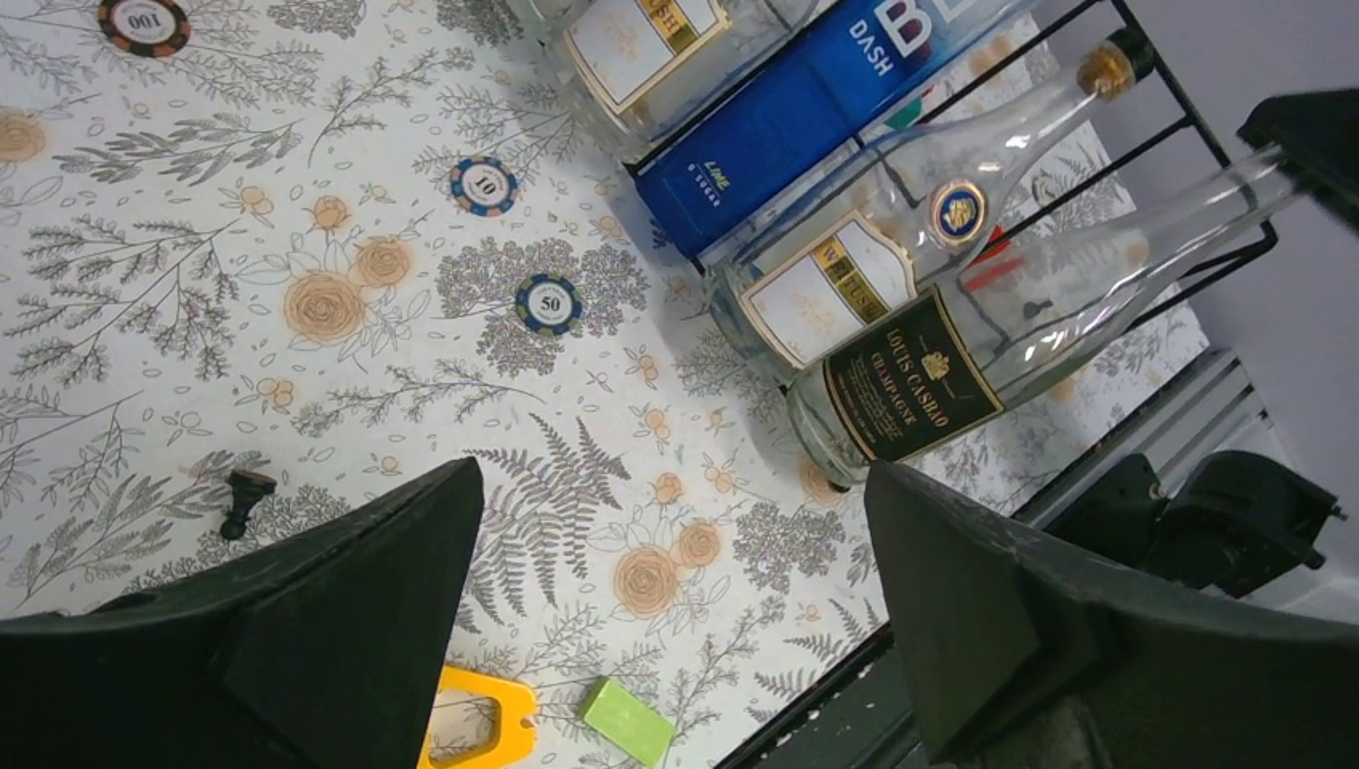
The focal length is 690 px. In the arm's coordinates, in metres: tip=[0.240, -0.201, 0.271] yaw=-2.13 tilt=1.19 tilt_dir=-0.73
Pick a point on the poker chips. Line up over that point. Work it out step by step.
Poker chips: at (550, 303)
Going straight down, the gripper lands at: (492, 546)
Gap right in the picture ~ 0.022 m
Gap up in the picture ~ 0.146 m
Picture right, in the arm's axes = (cos(yaw), sin(yaw)) = (cos(-2.13), sin(-2.13)) = (-0.531, -0.848)
Picture up, in the arm's axes = (-sin(yaw), cos(yaw)) = (0.848, -0.531)
Move = gap right * picture right + gap up * picture up = 0.022 * (-0.531, -0.848) + 0.146 * (0.848, -0.531) = (0.112, -0.096) m
Target = tip + move = (0.240, -0.201) + (0.112, -0.096) = (0.352, -0.297) m
Distance to move = sqrt(0.112**2 + (-0.096)**2) = 0.148 m
Already lined up (within 0.02 m)? 0.148 >= 0.02, so no
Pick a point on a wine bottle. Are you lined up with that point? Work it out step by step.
Wine bottle: at (962, 361)
Going straight down, the gripper lands at: (492, 546)
Gap right in the picture ~ 0.214 m
Gap up in the picture ~ 0.094 m
Picture right, in the arm's axes = (cos(yaw), sin(yaw)) = (cos(-2.13), sin(-2.13)) = (-0.531, -0.848)
Picture up, in the arm's axes = (-sin(yaw), cos(yaw)) = (0.848, -0.531)
Move = gap right * picture right + gap up * picture up = 0.214 * (-0.531, -0.848) + 0.094 * (0.848, -0.531) = (-0.034, -0.231) m
Target = tip + move = (0.240, -0.201) + (-0.034, -0.231) = (0.206, -0.432) m
Distance to move = sqrt((-0.034)**2 + (-0.231)**2) = 0.233 m
Lined up (within 0.02 m)? 0.233 >= 0.02, so no
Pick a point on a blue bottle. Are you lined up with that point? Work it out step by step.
Blue bottle: at (803, 104)
Going straight down, the gripper lands at: (492, 546)
Gap right in the picture ~ 0.131 m
Gap up in the picture ~ 0.237 m
Picture right, in the arm's axes = (cos(yaw), sin(yaw)) = (cos(-2.13), sin(-2.13)) = (-0.531, -0.848)
Picture up, in the arm's axes = (-sin(yaw), cos(yaw)) = (0.848, -0.531)
Move = gap right * picture right + gap up * picture up = 0.131 * (-0.531, -0.848) + 0.237 * (0.848, -0.531) = (0.131, -0.237) m
Target = tip + move = (0.240, -0.201) + (0.131, -0.237) = (0.371, -0.438) m
Distance to move = sqrt(0.131**2 + (-0.237)**2) = 0.271 m
Lined up (within 0.02 m)? 0.271 >= 0.02, so no
